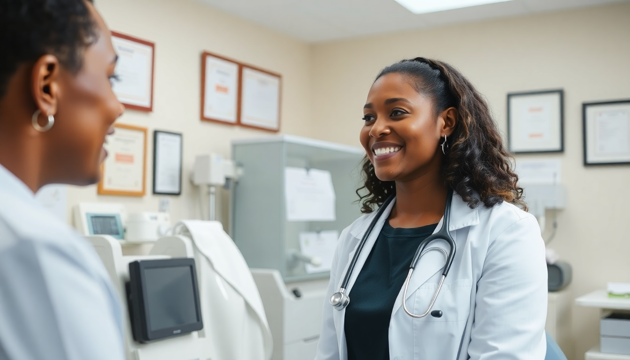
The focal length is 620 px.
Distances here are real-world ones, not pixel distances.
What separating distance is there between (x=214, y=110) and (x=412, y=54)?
138 centimetres

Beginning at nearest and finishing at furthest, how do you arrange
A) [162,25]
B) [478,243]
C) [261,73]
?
[478,243], [162,25], [261,73]

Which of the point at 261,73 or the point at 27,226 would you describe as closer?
the point at 27,226

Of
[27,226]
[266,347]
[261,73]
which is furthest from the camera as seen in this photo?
[261,73]

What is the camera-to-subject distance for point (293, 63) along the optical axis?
4.22m

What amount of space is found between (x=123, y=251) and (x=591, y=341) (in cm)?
259

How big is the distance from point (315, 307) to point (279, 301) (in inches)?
9.8

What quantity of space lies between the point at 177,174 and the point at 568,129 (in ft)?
7.36

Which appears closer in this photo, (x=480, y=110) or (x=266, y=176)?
(x=480, y=110)

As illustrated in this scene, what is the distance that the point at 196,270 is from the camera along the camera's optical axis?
2.04 m

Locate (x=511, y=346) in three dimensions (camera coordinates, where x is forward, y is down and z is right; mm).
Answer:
(1104, 299, 352)

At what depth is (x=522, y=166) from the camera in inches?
145

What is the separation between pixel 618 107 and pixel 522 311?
108 inches

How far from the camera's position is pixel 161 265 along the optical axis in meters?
1.80

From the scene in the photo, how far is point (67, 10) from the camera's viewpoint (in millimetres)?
530

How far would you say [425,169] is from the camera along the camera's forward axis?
138 cm

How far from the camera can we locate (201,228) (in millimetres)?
2176

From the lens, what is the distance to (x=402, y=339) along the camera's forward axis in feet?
3.93

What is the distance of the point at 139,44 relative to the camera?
3.04 meters

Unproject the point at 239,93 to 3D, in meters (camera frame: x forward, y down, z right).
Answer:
(3.70, -0.52, -0.45)

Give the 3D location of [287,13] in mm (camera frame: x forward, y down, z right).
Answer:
(3660, -988, -163)

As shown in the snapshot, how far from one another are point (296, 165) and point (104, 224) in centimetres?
112

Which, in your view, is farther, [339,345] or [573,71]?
[573,71]
